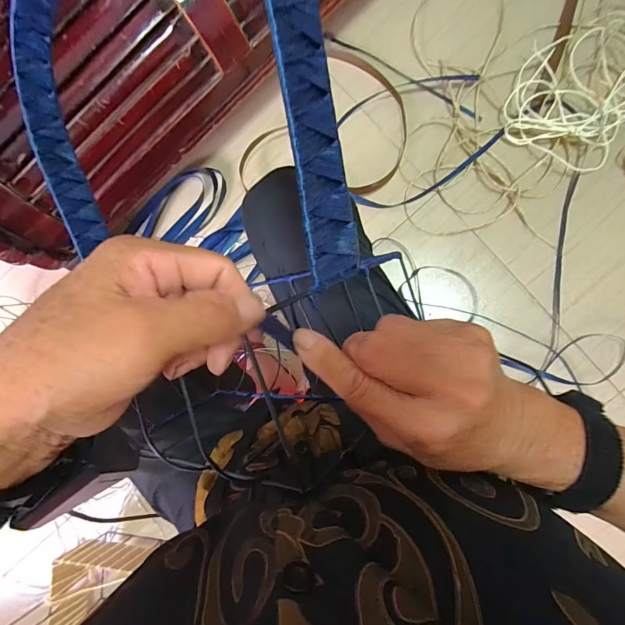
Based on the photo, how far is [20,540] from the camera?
999mm

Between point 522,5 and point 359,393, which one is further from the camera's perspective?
point 522,5

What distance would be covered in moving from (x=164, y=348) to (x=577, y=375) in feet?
3.039

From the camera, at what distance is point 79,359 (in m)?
0.134

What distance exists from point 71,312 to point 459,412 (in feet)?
0.544

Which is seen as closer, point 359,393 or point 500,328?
point 359,393

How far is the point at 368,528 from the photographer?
17.7 centimetres

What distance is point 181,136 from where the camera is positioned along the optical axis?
767mm

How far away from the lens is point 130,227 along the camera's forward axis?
0.907 m

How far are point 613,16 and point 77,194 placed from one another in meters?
1.115

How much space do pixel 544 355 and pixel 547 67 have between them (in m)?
0.636

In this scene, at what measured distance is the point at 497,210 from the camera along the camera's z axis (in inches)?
32.50

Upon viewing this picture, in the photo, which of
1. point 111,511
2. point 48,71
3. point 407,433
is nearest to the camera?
point 407,433

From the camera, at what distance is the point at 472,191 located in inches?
32.98

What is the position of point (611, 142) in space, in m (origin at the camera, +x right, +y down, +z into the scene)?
(0.652, -0.367, 0.796)

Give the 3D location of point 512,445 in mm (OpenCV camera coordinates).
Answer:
(113, 76, 197)

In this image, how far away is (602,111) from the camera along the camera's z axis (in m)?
0.797

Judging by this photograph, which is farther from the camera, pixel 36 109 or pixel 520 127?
pixel 520 127

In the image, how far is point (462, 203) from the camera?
840mm

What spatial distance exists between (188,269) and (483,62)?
962mm

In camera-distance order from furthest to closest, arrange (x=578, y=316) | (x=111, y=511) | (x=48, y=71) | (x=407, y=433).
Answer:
(x=111, y=511)
(x=578, y=316)
(x=48, y=71)
(x=407, y=433)

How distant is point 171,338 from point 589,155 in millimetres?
1004

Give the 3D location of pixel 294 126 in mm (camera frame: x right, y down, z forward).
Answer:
(-10, -104, 211)
